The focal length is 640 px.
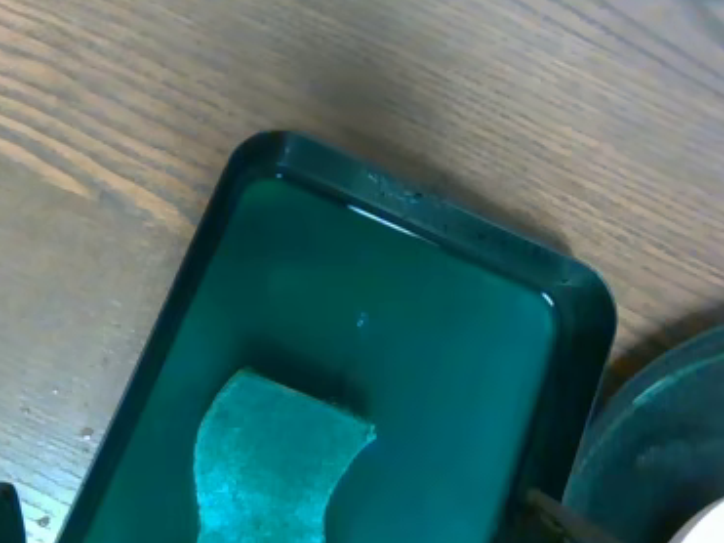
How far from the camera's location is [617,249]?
35.7 centimetres

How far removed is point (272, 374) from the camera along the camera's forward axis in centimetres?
29.1

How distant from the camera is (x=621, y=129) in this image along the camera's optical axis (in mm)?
373

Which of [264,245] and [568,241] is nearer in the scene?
[264,245]

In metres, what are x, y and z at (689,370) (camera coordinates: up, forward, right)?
(-0.050, 0.341, 0.161)

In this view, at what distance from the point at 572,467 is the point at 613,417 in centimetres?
5.2

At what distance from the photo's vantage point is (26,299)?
270 millimetres

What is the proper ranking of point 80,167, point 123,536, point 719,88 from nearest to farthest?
point 123,536, point 80,167, point 719,88

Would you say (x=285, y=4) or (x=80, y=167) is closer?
(x=80, y=167)

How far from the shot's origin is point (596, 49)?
380mm

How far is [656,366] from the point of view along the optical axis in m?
0.333

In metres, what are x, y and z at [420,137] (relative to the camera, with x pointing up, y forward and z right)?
(0.069, 0.340, 0.029)

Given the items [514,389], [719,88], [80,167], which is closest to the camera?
[80,167]

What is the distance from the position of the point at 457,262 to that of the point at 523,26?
144mm

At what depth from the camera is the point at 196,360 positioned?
0.926ft

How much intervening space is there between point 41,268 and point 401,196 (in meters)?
0.170

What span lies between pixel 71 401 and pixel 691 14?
402mm

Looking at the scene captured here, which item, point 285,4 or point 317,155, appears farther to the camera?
point 285,4

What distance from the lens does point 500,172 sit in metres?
0.348

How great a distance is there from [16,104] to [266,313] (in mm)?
158

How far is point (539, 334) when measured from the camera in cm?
33.1

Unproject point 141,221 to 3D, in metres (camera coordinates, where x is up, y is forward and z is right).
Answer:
(0.024, 0.292, -0.106)

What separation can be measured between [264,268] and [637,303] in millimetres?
196
